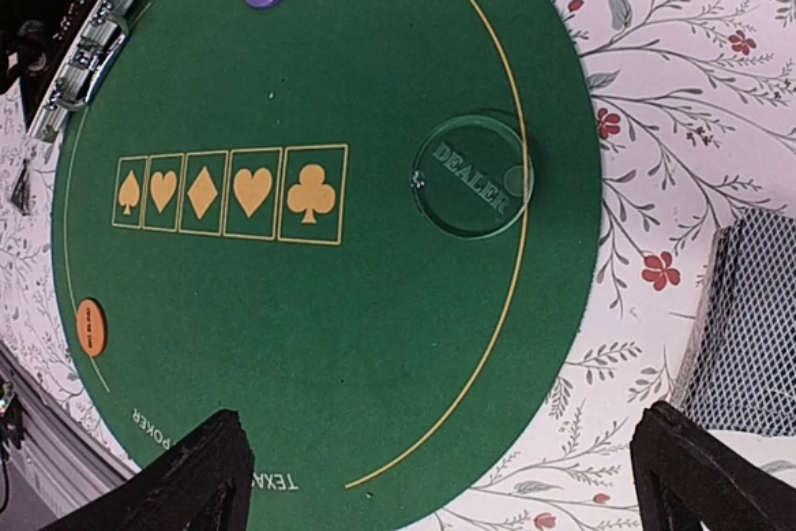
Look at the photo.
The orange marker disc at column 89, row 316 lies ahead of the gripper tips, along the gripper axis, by 18.1 cm.
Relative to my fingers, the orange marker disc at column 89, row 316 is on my left.
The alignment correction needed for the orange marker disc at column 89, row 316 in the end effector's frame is 29.7 cm left and 13.5 cm down.
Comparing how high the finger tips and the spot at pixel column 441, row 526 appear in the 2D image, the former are higher.
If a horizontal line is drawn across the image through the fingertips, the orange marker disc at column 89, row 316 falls above it.
